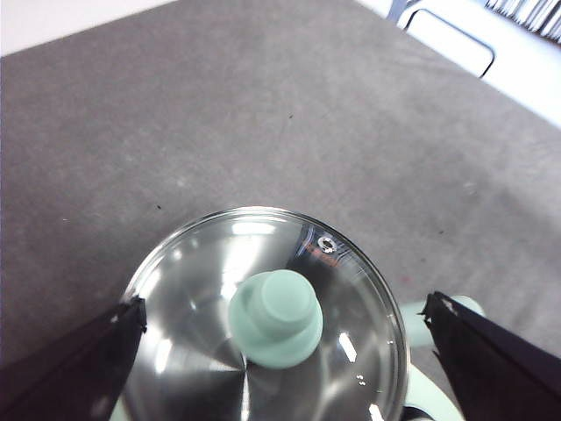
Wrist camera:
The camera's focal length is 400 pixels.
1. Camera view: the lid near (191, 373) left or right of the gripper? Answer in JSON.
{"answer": "left"}
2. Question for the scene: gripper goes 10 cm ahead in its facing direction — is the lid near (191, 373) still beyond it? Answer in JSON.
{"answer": false}
